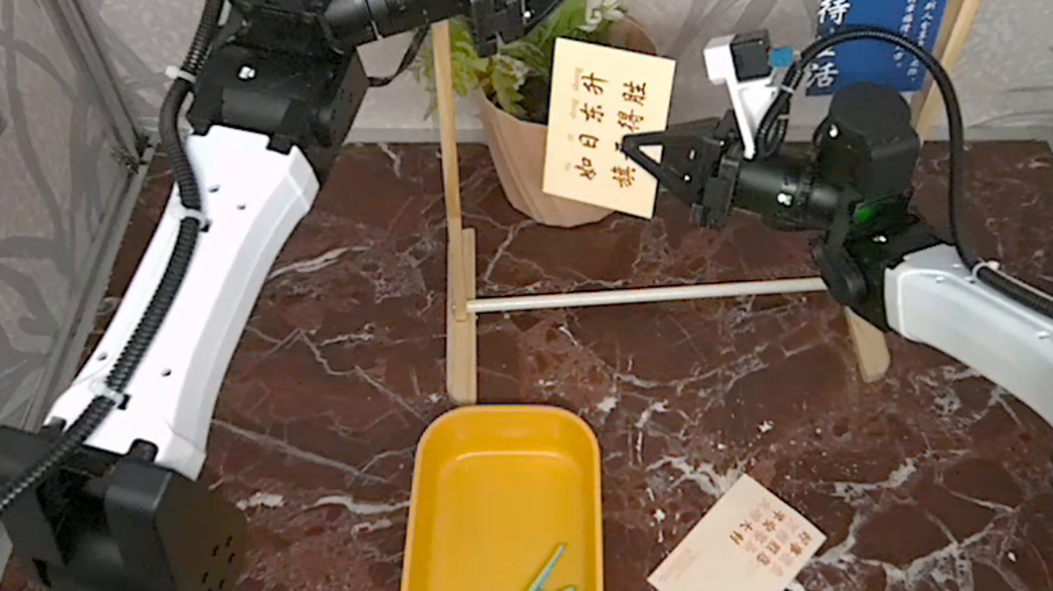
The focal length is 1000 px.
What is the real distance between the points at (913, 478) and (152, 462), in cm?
72.5
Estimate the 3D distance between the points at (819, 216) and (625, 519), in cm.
34.6
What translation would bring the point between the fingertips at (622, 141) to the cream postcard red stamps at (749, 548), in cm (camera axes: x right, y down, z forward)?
11.8, 35.9, 7.3
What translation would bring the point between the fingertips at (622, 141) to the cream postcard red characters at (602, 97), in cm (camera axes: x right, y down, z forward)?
-1.7, -3.6, -0.9
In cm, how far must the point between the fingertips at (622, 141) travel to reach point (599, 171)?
3.7
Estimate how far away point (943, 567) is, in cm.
89.4
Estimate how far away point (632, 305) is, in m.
1.09
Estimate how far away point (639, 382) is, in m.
1.01
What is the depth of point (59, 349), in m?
1.10
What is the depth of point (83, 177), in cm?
118.6
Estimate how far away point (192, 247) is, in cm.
50.8
